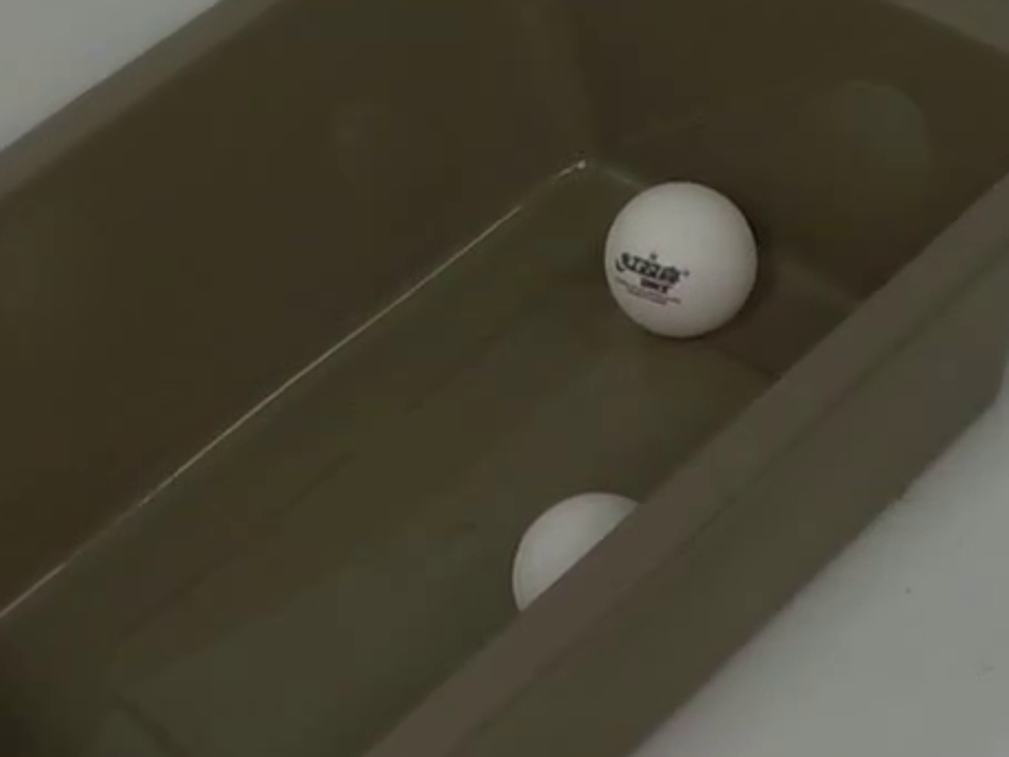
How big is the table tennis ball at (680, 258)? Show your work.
Real span ≈ 3.9 cm
Endpoints: (647, 326), (714, 191)
Span in pixels = √((714 − 647)² + (326 − 191)²) = 151 px
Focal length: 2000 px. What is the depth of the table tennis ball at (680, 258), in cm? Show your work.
Depth = focal length × real span / span in pixels = 2000 × 3.9 / 151 = 51.7 cm
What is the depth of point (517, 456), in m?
0.522
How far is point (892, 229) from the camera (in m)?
0.502
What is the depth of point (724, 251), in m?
0.513
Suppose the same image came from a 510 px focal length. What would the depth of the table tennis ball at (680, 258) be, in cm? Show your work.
Depth = focal length × real span / span in pixels = 510 × 3.9 / 151 = 13.2 cm
